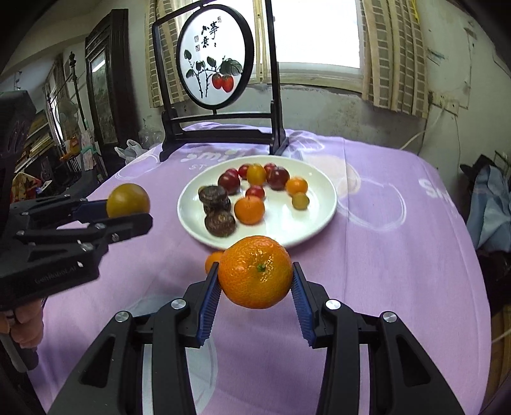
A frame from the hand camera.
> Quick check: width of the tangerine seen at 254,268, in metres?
My estimate is 0.040 metres.
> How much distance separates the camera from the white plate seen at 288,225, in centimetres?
Depth: 28.3 centimetres.
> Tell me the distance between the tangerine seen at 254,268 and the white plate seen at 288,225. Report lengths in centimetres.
It's about 19.3 centimetres.
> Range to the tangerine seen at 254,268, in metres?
The camera is 0.096 metres from the tangerine seen at 254,268.
